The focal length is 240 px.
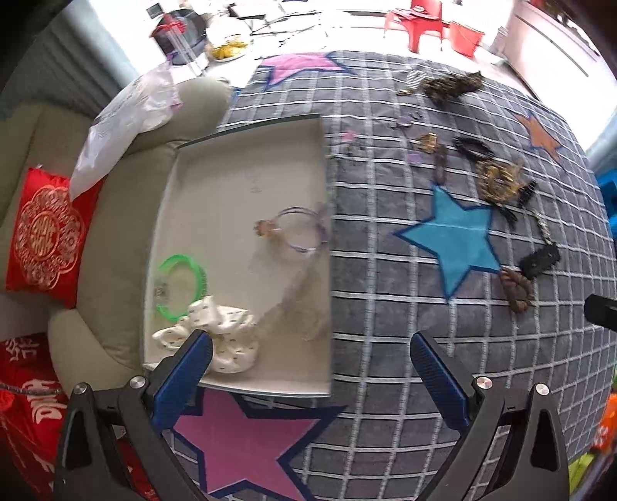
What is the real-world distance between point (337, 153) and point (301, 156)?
0.043m

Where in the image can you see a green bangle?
(181,287)

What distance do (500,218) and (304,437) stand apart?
0.328 metres

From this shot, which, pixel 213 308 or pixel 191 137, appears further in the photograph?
pixel 191 137

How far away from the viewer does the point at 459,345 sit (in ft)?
0.634

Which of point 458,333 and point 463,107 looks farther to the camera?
point 463,107

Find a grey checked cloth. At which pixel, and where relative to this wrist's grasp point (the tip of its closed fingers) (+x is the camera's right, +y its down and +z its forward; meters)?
[386,308], offset (0.071, 0.008, 0.083)

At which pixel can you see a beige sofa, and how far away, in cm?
[112, 231], 41.9 cm

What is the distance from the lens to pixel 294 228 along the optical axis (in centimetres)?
24.3

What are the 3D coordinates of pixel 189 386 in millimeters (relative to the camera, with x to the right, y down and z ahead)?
(-52, 52, 82)

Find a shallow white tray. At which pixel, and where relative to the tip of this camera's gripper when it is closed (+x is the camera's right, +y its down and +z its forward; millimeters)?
(239, 170), offset (-90, -152, 144)

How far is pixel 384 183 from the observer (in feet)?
0.807

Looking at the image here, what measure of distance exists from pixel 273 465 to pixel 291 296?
7.57 inches

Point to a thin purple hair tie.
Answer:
(301, 229)

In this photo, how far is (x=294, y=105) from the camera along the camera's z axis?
0.984ft

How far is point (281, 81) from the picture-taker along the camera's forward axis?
326 millimetres

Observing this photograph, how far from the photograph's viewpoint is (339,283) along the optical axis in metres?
0.228

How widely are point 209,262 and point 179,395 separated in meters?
0.194

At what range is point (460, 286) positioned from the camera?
0.681ft

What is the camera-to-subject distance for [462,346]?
7.57 inches

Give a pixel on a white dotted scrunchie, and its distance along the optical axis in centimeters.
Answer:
(220, 332), 19.8 centimeters

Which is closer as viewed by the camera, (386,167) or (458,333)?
(458,333)

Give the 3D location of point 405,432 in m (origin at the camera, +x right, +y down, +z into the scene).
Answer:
(0.094, 0.168, 0.180)
